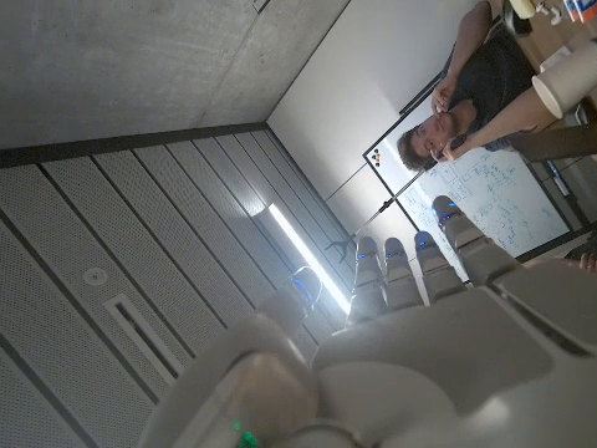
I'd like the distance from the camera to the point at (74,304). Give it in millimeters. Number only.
1210
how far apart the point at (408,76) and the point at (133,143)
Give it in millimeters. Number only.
1864
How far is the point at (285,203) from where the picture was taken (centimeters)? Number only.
233.0
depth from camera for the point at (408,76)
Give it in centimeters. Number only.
201.6
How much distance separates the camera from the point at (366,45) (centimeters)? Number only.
211.7
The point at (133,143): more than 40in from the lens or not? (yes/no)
yes
